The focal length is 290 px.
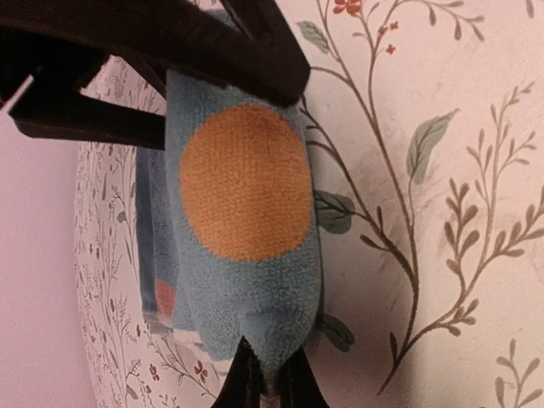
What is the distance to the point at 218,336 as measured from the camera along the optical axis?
0.080 m

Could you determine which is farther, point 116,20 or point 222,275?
point 222,275

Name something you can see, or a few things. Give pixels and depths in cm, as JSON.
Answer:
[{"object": "light-blue towel", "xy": [247, 254], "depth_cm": 7.4}]

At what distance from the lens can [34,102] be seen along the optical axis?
7.1 cm

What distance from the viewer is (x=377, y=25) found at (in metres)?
0.092

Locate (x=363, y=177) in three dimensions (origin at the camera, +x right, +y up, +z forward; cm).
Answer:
(3.2, 0.8, 9.5)

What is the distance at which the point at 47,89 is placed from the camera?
0.074 m

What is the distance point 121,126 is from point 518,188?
127 millimetres

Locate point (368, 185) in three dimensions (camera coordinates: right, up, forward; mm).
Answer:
(33, 5, 94)

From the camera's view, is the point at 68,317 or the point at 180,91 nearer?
the point at 180,91

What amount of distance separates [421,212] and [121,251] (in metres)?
0.249

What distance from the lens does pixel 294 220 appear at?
80 millimetres

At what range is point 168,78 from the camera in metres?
0.081

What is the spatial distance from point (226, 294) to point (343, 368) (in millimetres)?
57

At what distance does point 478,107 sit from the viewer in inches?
2.71

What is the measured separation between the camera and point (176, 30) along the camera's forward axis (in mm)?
45

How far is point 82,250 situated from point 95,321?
0.115 metres

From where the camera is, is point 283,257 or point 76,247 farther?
point 76,247
